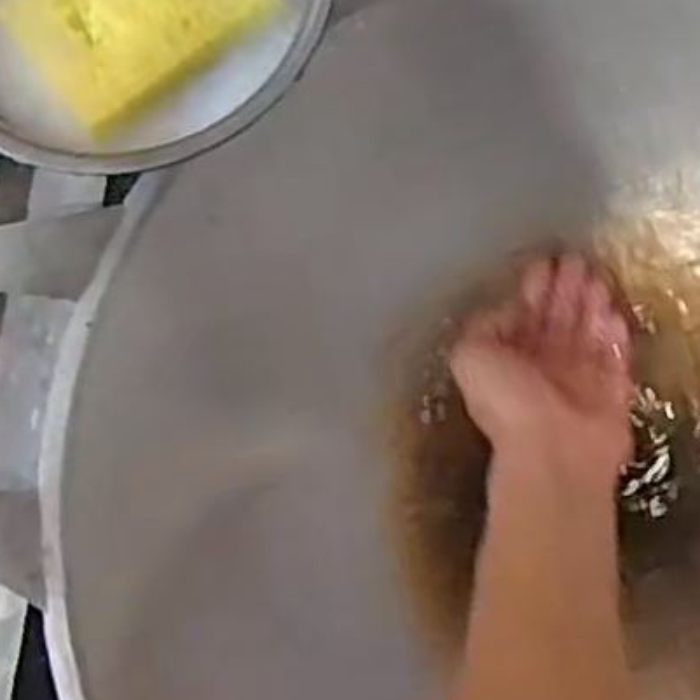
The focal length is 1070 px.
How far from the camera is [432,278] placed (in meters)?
0.577

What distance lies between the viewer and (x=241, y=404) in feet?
1.718

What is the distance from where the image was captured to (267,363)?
1.748 ft

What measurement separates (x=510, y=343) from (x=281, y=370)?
0.411 ft

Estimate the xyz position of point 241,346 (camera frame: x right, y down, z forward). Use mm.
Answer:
(-53, -2, 523)

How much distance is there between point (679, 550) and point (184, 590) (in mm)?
276

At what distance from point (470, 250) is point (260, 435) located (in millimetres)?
153

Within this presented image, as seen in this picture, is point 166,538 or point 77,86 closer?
point 77,86

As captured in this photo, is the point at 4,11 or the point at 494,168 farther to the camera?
the point at 494,168

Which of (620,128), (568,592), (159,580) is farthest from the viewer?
(620,128)

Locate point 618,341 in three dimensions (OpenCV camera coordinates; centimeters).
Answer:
(14.7, -0.5, 58.6)

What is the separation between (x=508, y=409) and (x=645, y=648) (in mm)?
177

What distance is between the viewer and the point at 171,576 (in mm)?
492

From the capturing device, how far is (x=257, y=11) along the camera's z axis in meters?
0.440

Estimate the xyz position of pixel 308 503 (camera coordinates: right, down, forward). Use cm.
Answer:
(-2.1, 7.4, 54.0)

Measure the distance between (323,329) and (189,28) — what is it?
6.95 inches

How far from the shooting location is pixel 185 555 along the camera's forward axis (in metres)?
0.498

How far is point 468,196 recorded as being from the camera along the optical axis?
568 mm

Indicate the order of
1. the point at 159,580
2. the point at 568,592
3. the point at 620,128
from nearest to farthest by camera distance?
1. the point at 568,592
2. the point at 159,580
3. the point at 620,128

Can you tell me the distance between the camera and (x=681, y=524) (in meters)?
0.602

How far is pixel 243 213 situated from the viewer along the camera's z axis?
0.513m

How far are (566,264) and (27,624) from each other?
321 mm
